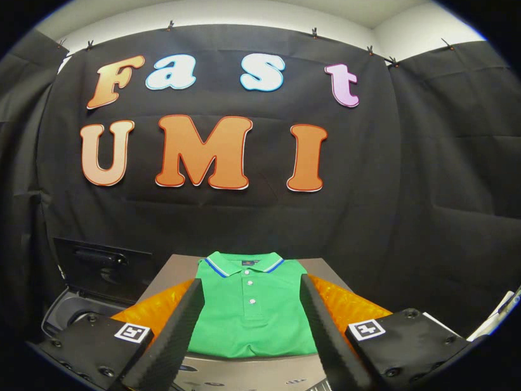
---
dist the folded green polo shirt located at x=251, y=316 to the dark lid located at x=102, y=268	0.485m
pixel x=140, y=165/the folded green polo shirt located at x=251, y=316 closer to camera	The folded green polo shirt located at x=251, y=316
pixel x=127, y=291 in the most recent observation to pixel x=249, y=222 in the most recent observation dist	0.570m
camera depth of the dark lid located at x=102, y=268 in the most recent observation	0.427m
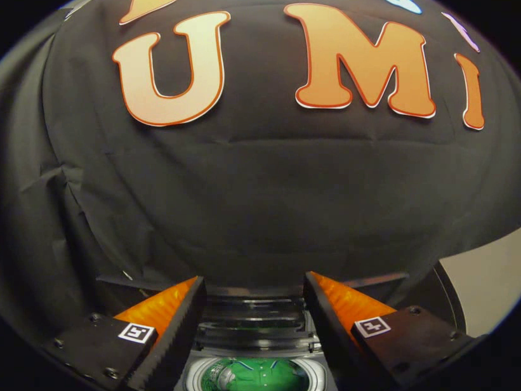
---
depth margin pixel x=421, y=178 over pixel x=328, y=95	0.081m
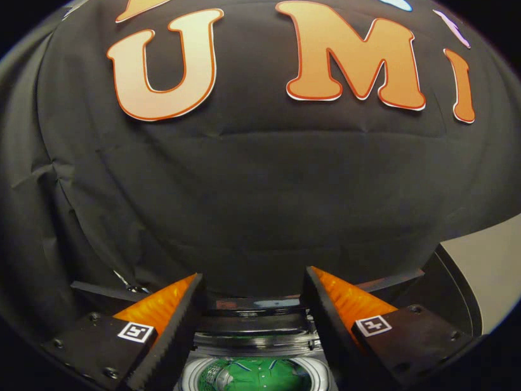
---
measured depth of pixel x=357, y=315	0.079m
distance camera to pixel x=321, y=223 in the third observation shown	0.534m
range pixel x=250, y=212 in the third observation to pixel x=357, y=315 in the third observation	0.448m
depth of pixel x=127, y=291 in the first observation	0.464m
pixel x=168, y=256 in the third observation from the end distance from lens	0.819m
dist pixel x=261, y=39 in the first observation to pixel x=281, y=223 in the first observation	1.001m
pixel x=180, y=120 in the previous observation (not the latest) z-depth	0.400m
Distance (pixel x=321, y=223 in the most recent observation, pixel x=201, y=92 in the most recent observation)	0.471m
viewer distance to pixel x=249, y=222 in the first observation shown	0.843m
